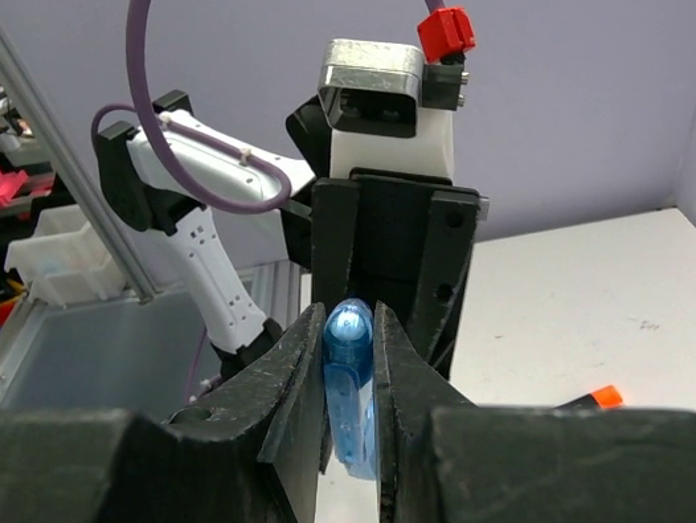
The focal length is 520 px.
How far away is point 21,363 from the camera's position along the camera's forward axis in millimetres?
936

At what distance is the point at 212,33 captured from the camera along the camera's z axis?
0.721m

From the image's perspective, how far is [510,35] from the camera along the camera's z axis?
0.744 m

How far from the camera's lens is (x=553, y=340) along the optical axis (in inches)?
29.77

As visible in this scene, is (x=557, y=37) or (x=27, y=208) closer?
(x=557, y=37)

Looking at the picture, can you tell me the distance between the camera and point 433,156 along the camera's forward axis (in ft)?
0.781

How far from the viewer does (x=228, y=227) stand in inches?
37.33

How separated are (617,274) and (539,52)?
0.373m

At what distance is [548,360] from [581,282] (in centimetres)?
17.0

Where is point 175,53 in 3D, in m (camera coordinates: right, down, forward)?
(-0.244, -0.294, 0.736)

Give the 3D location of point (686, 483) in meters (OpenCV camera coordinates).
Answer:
(0.020, 0.013, 0.030)

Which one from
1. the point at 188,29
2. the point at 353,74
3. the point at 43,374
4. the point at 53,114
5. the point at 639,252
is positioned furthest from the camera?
the point at 43,374

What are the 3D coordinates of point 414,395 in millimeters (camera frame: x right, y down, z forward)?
(11, 21, 83)

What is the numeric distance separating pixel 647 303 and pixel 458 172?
363 millimetres

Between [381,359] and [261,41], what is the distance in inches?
28.42

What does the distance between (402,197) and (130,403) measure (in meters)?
0.734

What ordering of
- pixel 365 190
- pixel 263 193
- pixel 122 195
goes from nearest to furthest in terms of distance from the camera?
pixel 365 190, pixel 263 193, pixel 122 195

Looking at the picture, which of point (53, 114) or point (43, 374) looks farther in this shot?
point (43, 374)

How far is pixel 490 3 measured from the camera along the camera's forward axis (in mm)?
713

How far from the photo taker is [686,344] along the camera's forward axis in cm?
70.6

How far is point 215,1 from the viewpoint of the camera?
69.3 centimetres

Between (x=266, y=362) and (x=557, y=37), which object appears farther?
(x=557, y=37)

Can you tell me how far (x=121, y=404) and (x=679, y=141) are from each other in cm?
103.1
